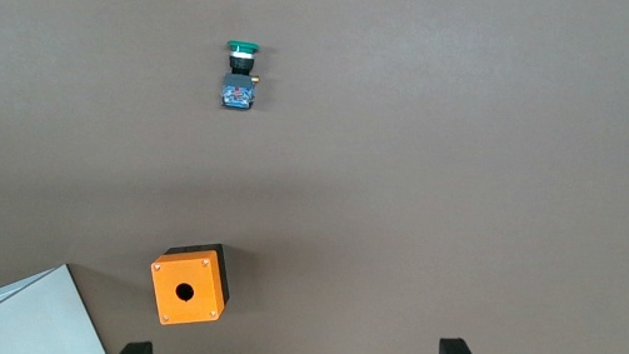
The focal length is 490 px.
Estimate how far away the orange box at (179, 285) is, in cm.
57.3
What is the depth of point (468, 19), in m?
0.579
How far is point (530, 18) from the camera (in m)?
0.576
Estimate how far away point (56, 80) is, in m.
0.603
